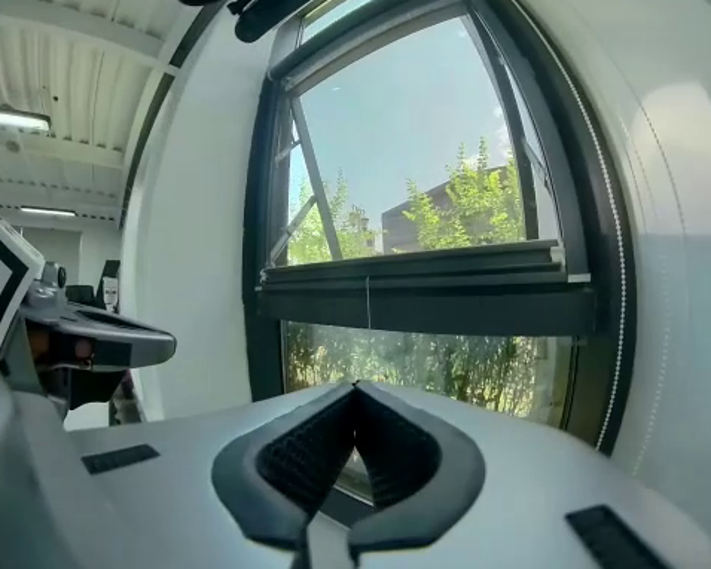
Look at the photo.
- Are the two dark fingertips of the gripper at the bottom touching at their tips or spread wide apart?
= touching at their tips
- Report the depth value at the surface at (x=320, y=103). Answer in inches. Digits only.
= 26.8
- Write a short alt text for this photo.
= A gripper with dark fingertips points toward a dark-framed window with green trees outside.
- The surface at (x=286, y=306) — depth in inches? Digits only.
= 21.8
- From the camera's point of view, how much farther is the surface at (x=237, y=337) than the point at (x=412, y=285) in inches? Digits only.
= 8.7
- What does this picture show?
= It shows a wrist-level view of a gripper in front of a dark-framed window in a white-walled room, with leafy greenery and blue sky outside, a beaded cord on the right and ceiling lights on the left.
